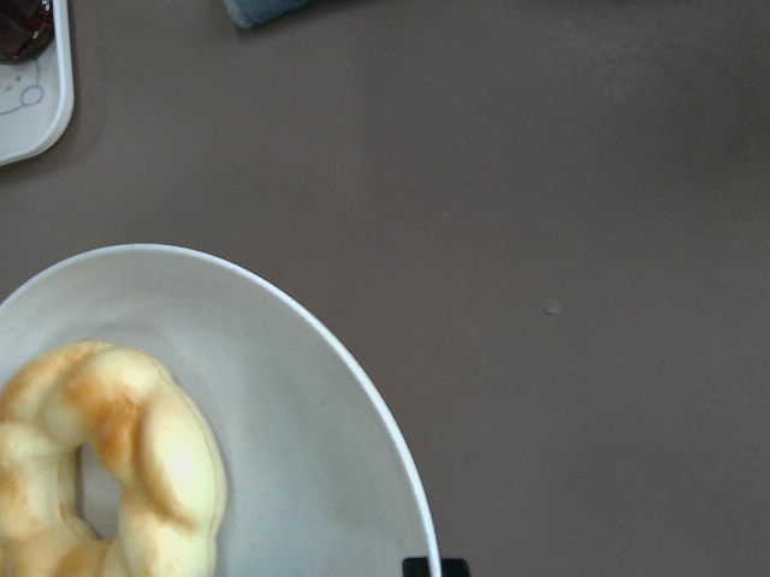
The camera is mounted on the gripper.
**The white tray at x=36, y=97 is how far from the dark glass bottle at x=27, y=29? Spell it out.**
Thirty-nine millimetres.

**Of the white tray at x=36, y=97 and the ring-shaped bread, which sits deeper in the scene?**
The white tray.

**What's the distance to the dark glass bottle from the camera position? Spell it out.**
Three hundred twenty-five millimetres.

